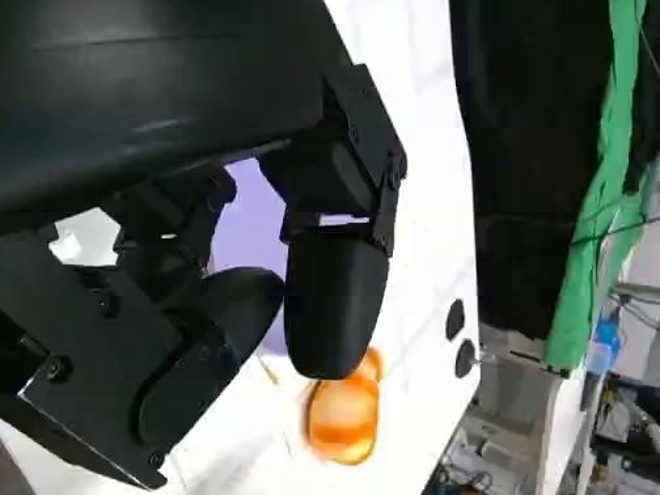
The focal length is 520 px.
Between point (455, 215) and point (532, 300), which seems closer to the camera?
point (455, 215)

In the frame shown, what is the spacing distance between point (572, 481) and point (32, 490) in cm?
241.0

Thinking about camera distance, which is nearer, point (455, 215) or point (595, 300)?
point (455, 215)

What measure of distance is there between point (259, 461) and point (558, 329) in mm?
746

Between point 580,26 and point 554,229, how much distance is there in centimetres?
33.5

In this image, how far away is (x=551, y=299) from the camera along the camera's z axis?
0.96 metres

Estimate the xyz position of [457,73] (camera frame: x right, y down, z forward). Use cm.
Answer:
(22.2, -30.3, 89.8)

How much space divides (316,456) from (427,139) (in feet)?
1.08

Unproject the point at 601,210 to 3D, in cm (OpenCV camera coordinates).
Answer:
(47.3, -6.5, 89.3)

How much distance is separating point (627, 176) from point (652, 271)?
35.76 inches

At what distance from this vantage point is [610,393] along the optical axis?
230.4cm

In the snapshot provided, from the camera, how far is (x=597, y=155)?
83.3 cm

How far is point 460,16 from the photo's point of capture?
85.7 centimetres

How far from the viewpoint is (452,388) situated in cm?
70.3

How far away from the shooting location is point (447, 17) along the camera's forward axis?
1.757ft

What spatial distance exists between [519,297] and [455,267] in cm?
41.6

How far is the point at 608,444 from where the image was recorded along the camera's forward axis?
88.51 inches

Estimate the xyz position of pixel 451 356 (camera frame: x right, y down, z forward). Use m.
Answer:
(0.160, 0.145, 0.681)

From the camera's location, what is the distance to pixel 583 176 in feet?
2.82

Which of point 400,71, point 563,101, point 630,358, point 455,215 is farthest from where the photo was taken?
point 630,358

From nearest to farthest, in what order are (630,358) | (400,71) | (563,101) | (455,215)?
(400,71) < (455,215) < (563,101) < (630,358)

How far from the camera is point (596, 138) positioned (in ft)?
2.71

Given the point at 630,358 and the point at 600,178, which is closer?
the point at 600,178
